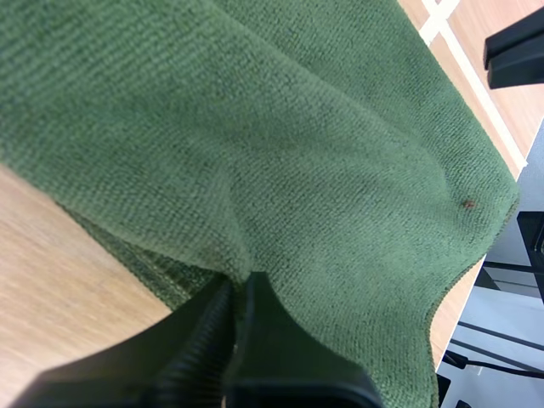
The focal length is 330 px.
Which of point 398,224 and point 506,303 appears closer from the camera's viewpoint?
point 398,224

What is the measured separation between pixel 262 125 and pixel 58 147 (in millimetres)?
68

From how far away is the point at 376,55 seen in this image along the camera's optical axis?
0.169 m

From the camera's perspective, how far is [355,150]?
150 mm

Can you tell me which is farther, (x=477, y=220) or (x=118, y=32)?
(x=477, y=220)

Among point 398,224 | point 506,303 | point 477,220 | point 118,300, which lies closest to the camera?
point 118,300

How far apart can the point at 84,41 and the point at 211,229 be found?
0.068 metres

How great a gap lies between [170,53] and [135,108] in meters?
0.022

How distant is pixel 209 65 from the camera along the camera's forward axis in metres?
0.115

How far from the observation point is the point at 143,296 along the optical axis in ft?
0.402

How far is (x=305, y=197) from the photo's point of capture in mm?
138

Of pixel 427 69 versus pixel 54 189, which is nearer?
pixel 54 189

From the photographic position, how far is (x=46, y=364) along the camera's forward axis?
107mm

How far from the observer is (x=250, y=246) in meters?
0.124

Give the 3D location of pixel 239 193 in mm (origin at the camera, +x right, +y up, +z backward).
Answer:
(-14, 3, -124)

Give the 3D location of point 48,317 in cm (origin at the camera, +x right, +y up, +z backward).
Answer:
(-7.5, -3.8, -10.7)

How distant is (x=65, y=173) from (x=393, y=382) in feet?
0.486

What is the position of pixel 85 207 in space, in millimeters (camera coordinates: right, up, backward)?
(-57, -2, -98)

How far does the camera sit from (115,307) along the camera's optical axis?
117 mm

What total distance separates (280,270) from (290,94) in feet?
0.228

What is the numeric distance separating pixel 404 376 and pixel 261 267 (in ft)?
0.275

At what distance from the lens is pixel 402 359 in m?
0.151

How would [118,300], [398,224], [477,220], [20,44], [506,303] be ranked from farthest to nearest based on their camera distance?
[506,303]
[477,220]
[398,224]
[118,300]
[20,44]
